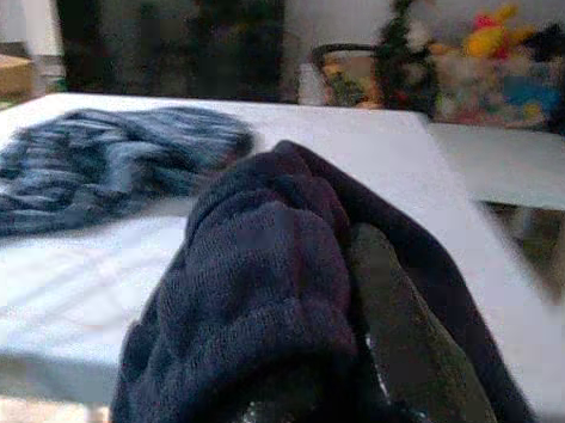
Need to know how much deeper point <72, 342> is than point <351, 323>. I need it in mm. 237 mm
In this picture, how far from the camera is point <90, 306> in mm? 337 mm
Report the point-to-point distance between point <406, 287> and point <90, 306>. I need it in mm. 313 mm
Could you check which is nearer to the camera, point <253, 192> or point <360, 129>? point <253, 192>
